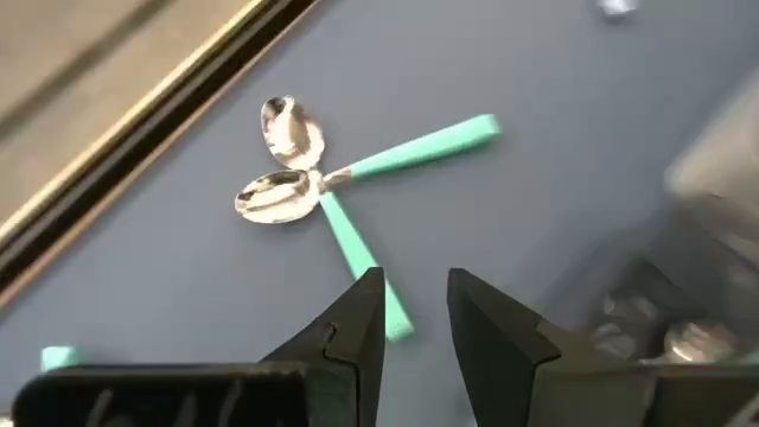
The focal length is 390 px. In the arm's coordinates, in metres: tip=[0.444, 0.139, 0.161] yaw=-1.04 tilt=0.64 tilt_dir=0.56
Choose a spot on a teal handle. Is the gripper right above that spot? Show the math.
Teal handle: pixel (470, 134)
Going straight down, the gripper lands at: (404, 312)
Offset right in the picture ≈ 0.049 m
Offset up in the picture ≈ 0.124 m
Picture right, in the arm's axes = (cos(yaw), sin(yaw)) = (cos(-1.04), sin(-1.04)) = (0.506, -0.862)
Picture up, in the arm's axes = (-sin(yaw), cos(yaw)) = (0.862, 0.506)
Move = offset right × picture right + offset up × picture up = 0.049 × (0.506, -0.862) + 0.124 × (0.862, 0.506) = (0.132, 0.021) m
New position = tip + move = (0.444, 0.139) + (0.132, 0.021) = (0.576, 0.160) m
Distance to move = √(0.132² + 0.021²) = 0.134 m
Lined up (within 0.02 m)? 0.134 ≥ 0.02, so no
